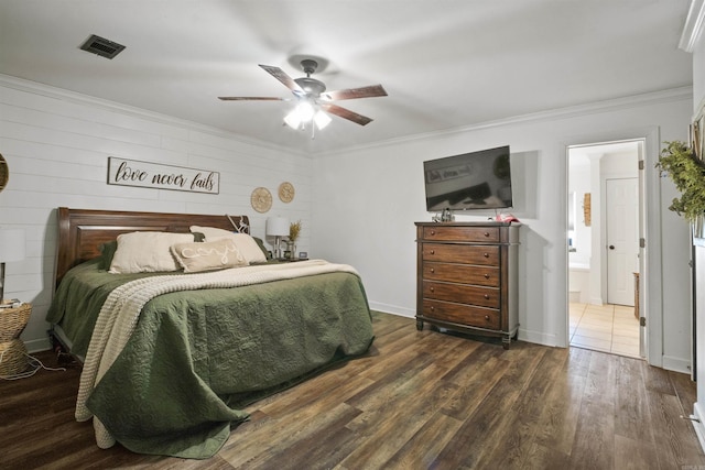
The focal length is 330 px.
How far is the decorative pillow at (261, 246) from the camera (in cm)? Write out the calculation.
Edge pixels: (254, 236), (270, 259)
Actual span ≈ 36.5 cm
Span in the image = √((270 − 254)² + (259 − 236)²) = 28 px
Distance = focal length × actual span / span in the image = 330 × 36.5 / 28 = 430.2 cm
